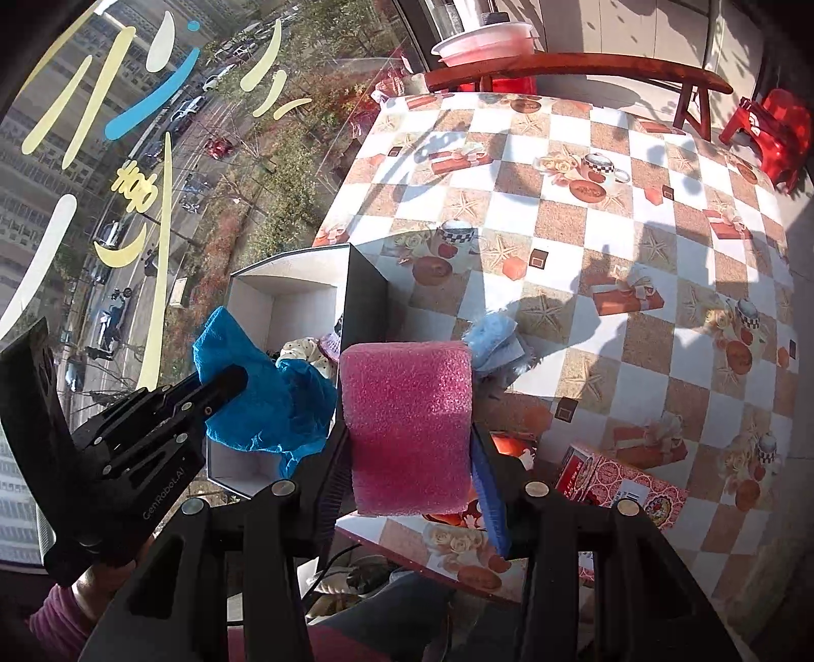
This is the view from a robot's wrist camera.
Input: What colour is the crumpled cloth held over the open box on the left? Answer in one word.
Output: Blue
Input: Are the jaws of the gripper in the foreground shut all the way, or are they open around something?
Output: They are partly open, holding a pink sponge-like block between them.
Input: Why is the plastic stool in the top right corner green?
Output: The plastic stool in that corner is actually red, not green.
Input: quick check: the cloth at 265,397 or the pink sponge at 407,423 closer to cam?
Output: The pink sponge.
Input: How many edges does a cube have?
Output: A cube has twelve edges.
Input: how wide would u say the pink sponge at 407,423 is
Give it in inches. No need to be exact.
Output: 2 in.
